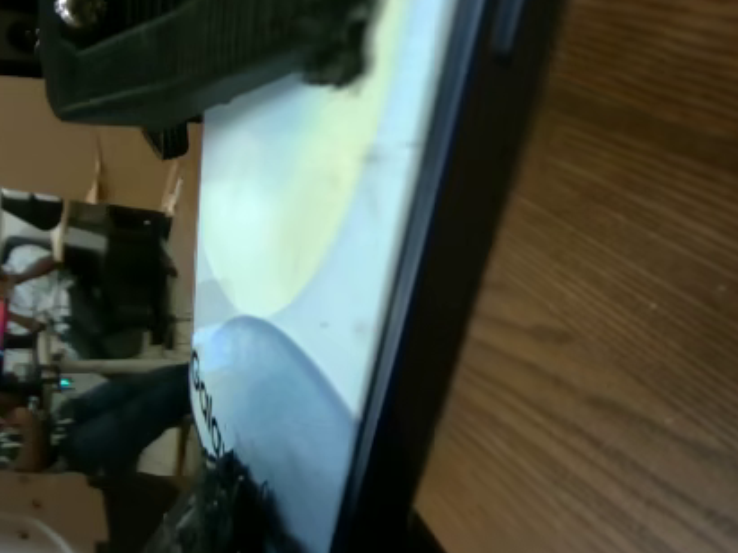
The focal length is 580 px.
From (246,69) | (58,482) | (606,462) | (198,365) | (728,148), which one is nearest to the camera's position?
(246,69)

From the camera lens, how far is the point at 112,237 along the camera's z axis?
366.2 cm

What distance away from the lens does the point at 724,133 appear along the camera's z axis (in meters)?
0.213

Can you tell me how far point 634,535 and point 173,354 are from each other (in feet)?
11.868

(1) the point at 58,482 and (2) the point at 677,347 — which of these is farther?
(1) the point at 58,482

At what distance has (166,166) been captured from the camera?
0.778 meters

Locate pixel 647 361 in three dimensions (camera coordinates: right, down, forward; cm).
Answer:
(10.4, 3.2, 22.9)

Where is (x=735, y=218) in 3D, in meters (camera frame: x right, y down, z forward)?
(0.123, -0.020, 0.208)

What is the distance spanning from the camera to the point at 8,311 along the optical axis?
8.274 feet

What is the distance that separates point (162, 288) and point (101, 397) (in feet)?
6.662

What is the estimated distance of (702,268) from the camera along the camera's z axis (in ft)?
0.706

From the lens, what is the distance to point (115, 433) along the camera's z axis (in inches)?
68.95

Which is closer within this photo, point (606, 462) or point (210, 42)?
point (210, 42)

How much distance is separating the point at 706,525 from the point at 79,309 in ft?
12.646

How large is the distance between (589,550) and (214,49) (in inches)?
9.77

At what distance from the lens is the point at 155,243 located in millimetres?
3711

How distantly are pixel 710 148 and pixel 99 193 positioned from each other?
723 millimetres

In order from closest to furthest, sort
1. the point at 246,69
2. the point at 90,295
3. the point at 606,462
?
the point at 246,69, the point at 606,462, the point at 90,295

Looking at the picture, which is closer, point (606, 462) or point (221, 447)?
point (221, 447)

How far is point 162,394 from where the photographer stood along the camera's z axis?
1855mm

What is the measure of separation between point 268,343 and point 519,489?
226 millimetres

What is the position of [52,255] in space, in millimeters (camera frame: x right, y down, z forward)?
(-2033, -133, 3564)

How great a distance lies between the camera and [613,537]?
234mm
